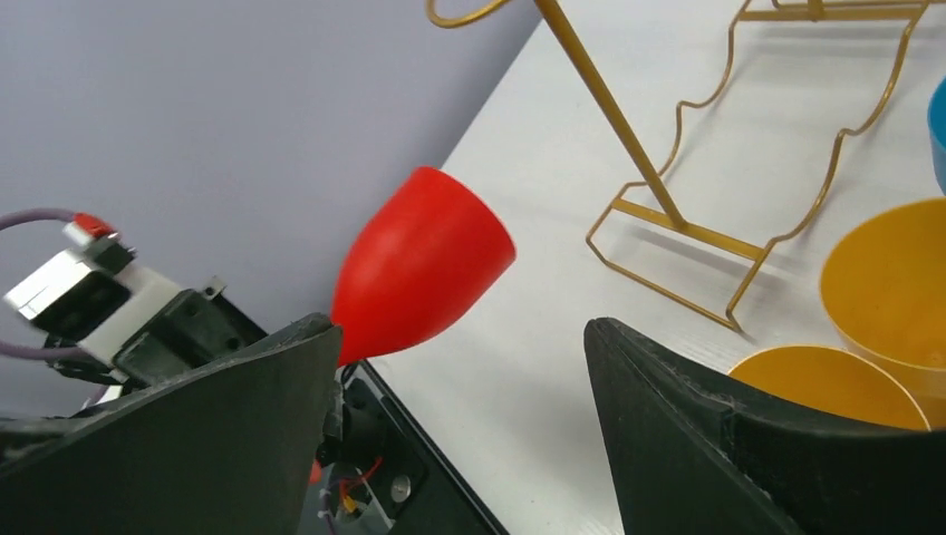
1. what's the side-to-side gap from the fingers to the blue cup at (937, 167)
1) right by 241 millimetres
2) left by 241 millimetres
1
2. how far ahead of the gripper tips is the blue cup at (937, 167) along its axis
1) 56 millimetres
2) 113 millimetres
2
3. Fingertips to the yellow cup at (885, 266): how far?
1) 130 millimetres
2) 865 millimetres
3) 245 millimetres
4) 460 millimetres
3
